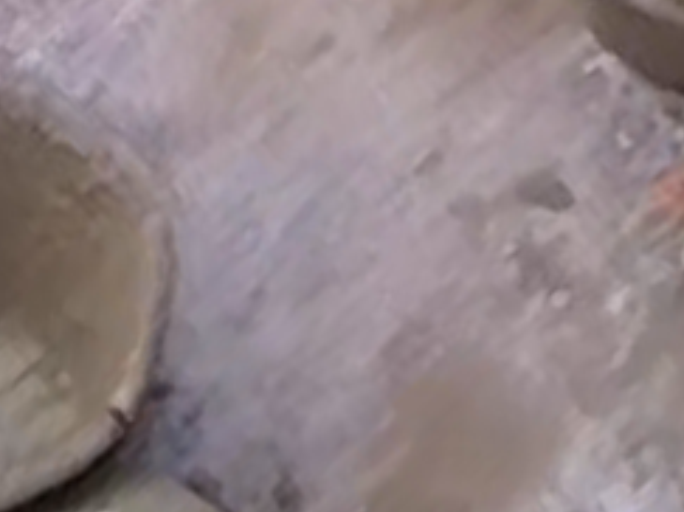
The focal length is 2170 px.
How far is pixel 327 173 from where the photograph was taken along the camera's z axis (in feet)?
4.643

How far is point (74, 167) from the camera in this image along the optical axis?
121.2 cm

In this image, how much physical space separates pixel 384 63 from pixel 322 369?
215 millimetres

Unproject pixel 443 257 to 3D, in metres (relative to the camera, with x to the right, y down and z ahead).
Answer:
(0.065, 0.001, 1.392)

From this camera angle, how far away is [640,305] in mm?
1382

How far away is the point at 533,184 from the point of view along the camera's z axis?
1.416 metres

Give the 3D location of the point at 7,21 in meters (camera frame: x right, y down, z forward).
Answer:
(-0.224, -0.157, 1.445)

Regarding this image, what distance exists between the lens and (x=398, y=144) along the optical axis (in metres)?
1.417

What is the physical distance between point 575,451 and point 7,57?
454mm

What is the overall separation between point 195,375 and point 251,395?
0.038m

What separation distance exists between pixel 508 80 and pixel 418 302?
0.167 metres

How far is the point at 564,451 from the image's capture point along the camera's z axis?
1351 mm

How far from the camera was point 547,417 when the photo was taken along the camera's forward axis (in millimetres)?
1361

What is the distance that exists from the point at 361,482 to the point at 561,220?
22.1 centimetres

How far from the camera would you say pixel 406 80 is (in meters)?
1.432

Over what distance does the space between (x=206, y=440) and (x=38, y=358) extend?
0.382ft

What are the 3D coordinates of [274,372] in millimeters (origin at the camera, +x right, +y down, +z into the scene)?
(-43, 74, 1365)

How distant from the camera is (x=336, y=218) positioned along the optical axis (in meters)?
1.401
